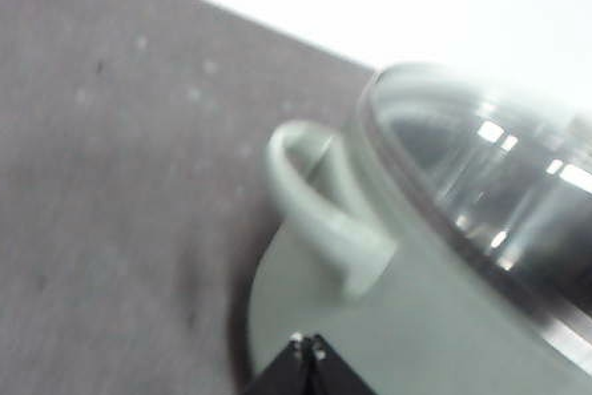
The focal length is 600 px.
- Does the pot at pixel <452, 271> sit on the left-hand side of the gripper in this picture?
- No.
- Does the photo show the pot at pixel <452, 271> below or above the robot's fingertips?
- Above.
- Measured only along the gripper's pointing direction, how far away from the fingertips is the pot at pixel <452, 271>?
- ~2.2 inches.
